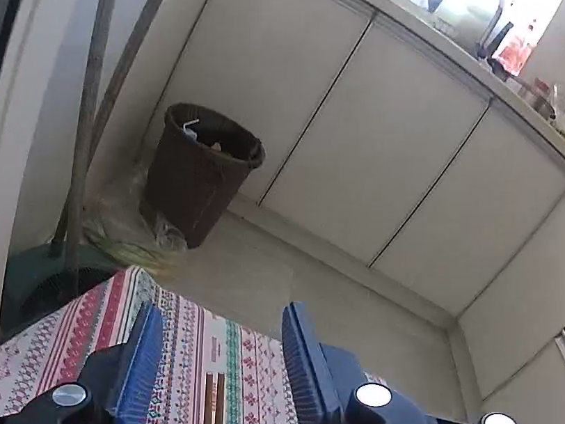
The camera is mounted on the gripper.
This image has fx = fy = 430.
Depth of the dark bin at (193, 180) from the viewer in millimetres? Format: JSON

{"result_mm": 971}

Any idea how wide the dark bin at (193, 180) is in millimetres? Format: JSON

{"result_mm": 212}

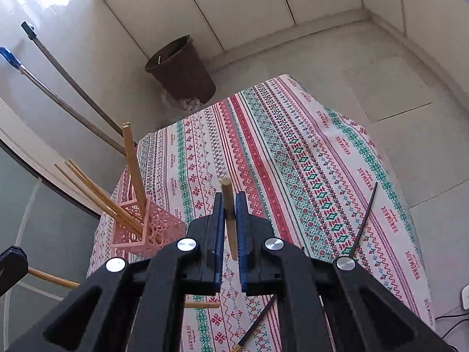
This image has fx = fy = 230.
Depth of the dark bin at (177, 67) from the viewer in millimetres? Format: JSON

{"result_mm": 927}

